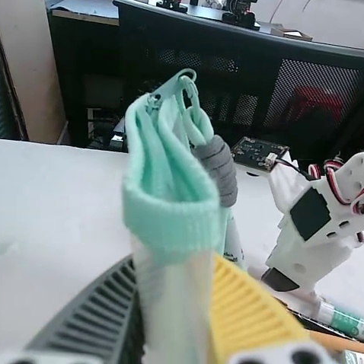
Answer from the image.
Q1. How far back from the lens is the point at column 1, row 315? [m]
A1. 0.332 m

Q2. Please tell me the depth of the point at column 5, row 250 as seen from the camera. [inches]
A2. 15.6 in

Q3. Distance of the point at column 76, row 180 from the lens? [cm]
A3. 51.0 cm

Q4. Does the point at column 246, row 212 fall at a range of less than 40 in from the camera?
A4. yes

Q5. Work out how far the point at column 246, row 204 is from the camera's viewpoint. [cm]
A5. 52.3 cm

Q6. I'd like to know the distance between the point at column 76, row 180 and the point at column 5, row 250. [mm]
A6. 145 mm

